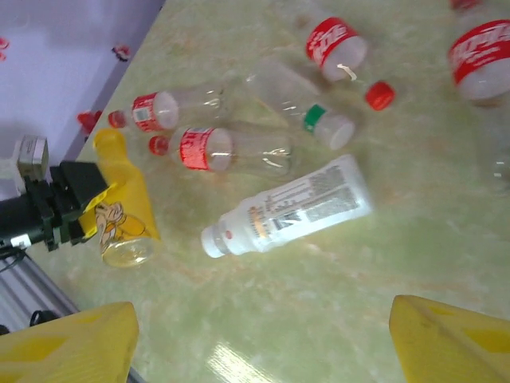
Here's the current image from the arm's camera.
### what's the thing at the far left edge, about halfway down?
it's a black robotic gripper.

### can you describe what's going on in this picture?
several plastic bottles are scattered on a greenish marbled surface, most of them clear with red labels. a black robotic gripper on the left is at a bottle with a yellow wrapper, and two yellow gripper fingers poke in at the bottom corners.

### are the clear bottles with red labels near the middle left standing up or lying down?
lying down

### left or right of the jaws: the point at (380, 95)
right

